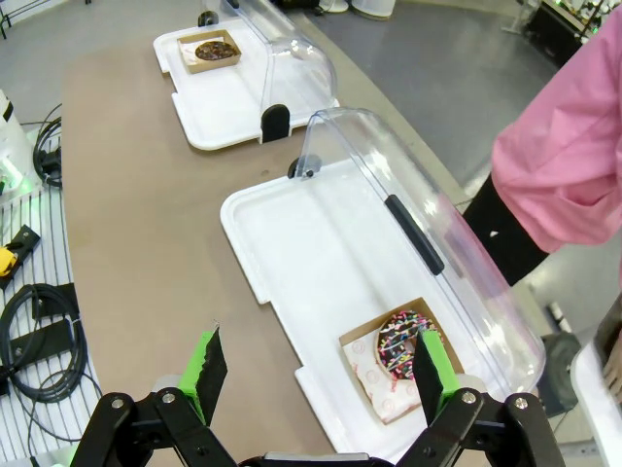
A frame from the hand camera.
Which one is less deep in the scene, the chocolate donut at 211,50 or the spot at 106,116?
The spot at 106,116.
